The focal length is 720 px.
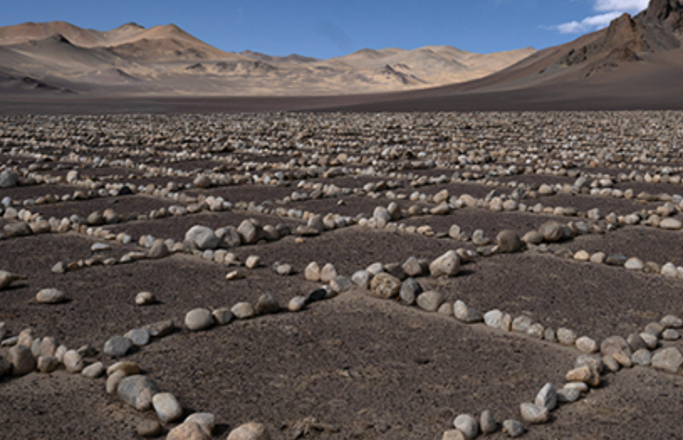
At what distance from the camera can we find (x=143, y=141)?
17603 mm

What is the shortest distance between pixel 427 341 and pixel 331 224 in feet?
9.93

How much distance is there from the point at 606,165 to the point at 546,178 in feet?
6.72

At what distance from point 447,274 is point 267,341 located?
1.49 m

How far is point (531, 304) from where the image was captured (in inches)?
163

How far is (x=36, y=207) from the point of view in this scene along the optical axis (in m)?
8.25

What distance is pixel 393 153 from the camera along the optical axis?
43.0 ft

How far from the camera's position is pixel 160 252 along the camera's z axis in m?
5.52

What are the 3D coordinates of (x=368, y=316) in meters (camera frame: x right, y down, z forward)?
(0.16, 0.53, 4.10)

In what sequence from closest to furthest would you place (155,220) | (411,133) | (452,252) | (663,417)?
(663,417) → (452,252) → (155,220) → (411,133)

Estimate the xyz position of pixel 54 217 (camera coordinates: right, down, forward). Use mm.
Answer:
(-2611, -44, 7107)

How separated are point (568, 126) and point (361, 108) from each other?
86.4ft

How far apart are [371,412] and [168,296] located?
2.03m

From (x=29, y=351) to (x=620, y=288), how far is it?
326cm

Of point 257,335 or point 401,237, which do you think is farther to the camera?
point 401,237

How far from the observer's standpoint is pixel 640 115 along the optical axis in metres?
29.7

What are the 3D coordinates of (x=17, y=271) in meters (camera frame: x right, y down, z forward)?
(-2.17, 0.33, 5.30)

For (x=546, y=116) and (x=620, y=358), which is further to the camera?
(x=546, y=116)

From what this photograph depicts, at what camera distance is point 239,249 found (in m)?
5.80

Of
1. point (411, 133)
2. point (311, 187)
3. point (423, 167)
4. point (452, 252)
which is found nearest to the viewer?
point (452, 252)

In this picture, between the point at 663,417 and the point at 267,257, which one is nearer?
the point at 663,417

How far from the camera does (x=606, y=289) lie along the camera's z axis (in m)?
4.37

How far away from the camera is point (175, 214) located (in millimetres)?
7530
